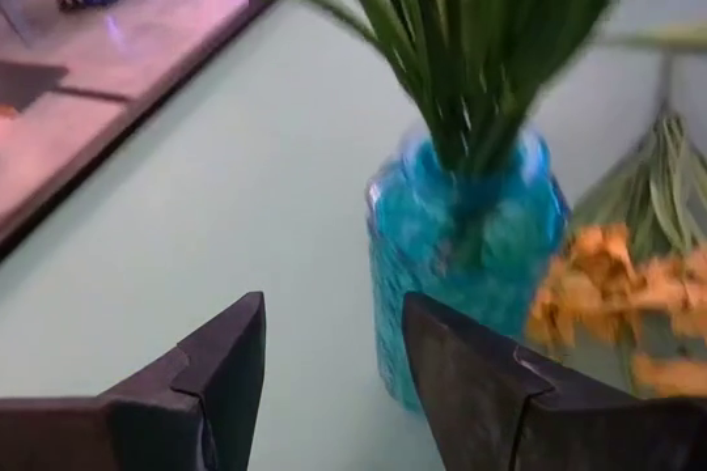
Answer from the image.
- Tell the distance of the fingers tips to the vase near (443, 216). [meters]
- 0.037 meters from the fingertips.
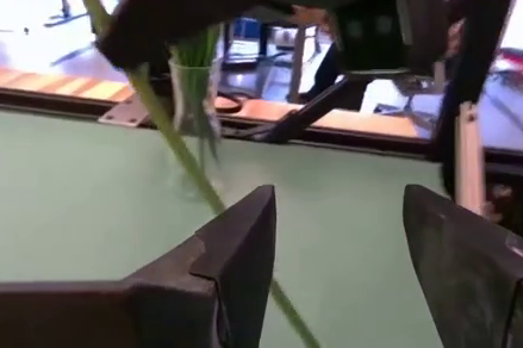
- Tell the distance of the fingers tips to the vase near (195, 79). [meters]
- 0.272 meters from the fingertips.
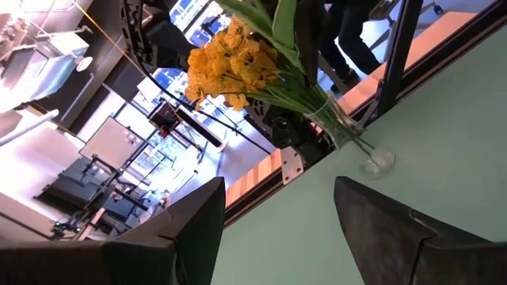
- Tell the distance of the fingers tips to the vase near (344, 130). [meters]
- 0.262 meters from the fingertips.
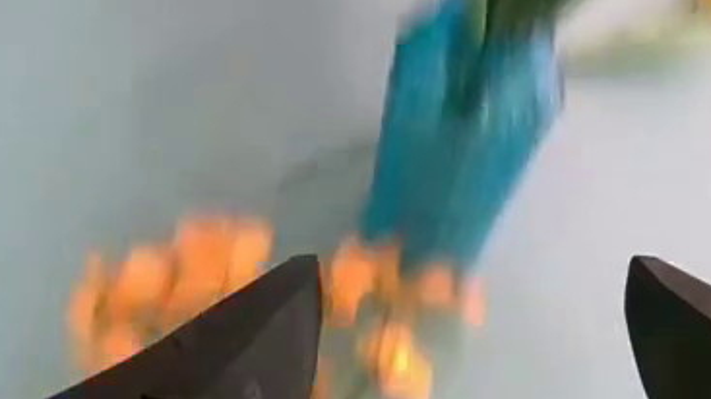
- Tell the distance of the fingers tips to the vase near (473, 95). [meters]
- 0.093 meters from the fingertips.
